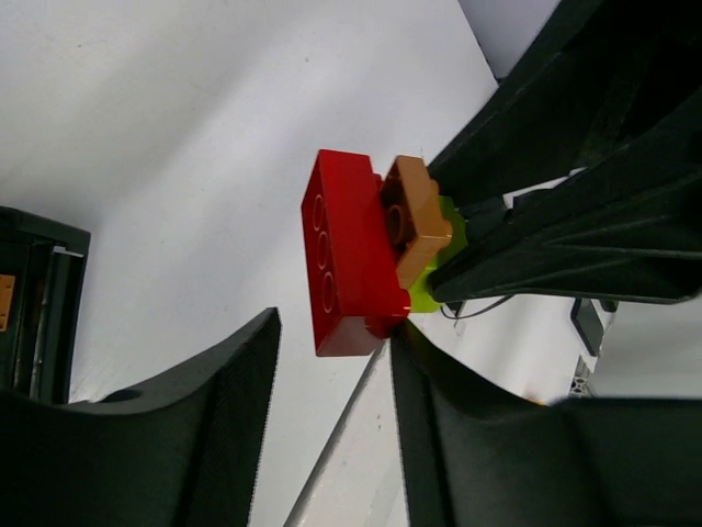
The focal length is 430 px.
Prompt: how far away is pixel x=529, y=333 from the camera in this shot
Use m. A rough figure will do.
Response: 0.71 m.

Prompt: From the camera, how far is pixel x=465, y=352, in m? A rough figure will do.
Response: 0.59 m.

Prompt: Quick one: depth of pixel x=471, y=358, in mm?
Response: 596 mm.

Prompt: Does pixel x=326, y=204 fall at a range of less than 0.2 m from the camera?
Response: Yes.

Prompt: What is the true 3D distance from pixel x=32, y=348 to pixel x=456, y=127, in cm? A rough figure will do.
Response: 51 cm.

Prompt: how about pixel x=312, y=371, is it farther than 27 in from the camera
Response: No.

